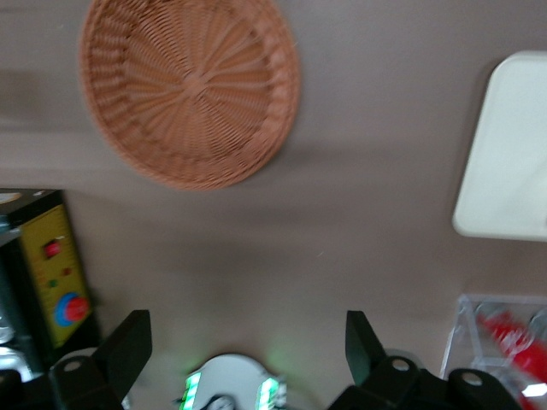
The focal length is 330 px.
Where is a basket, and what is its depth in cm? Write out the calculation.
Location: (191, 81)
Endpoints: (85, 94), (298, 94)
Size in pixels = 298 - 85 = 213 px
Physical size ≈ 29.2 cm
Depth = focal length · physical size / size in pixels = 330 · 29.2 / 213 = 45.2 cm
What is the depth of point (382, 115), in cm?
48.5
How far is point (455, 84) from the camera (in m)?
0.462
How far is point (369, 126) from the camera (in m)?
0.493
